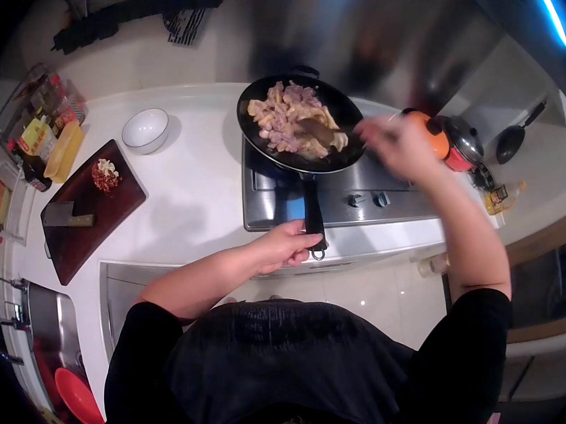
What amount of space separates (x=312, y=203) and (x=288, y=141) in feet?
0.724

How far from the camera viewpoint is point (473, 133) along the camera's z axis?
65.8 centimetres

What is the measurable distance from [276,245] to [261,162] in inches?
13.53

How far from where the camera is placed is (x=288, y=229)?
33.5cm

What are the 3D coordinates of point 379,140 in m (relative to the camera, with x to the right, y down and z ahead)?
(0.118, -0.088, 0.239)

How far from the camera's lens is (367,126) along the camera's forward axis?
251mm

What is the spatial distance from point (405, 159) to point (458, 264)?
160 mm

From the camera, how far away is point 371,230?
1.913 ft

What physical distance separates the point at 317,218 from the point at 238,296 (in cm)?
103.4

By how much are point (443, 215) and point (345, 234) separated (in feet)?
1.156

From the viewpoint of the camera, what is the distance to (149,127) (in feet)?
1.710

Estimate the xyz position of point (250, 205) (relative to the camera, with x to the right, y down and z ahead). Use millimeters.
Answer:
(-81, -15, 538)

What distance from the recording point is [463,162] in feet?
2.850

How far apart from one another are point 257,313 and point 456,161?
1.193 m

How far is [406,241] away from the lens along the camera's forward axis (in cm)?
60.4

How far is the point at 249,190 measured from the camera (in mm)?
558

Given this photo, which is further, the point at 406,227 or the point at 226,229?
the point at 406,227

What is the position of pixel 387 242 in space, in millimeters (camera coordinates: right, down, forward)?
(307, 91, 585)

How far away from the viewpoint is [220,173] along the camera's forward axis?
56.5cm
